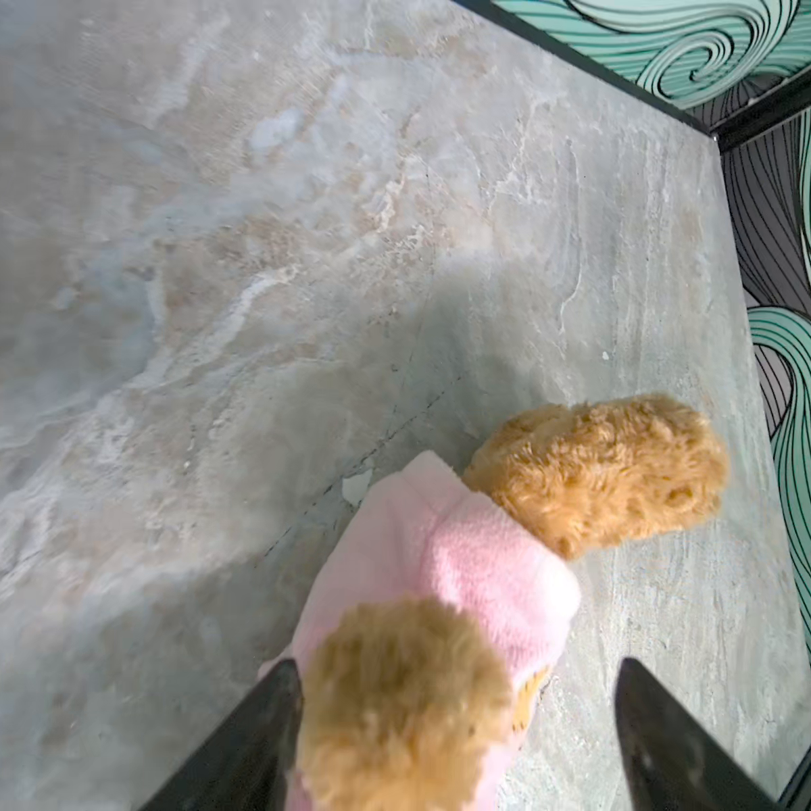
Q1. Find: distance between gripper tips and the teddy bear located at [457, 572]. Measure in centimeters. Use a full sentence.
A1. Measured at the fingertips, my distance to the teddy bear located at [457, 572] is 7 cm.

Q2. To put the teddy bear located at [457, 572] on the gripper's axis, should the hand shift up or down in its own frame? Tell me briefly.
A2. It's down.

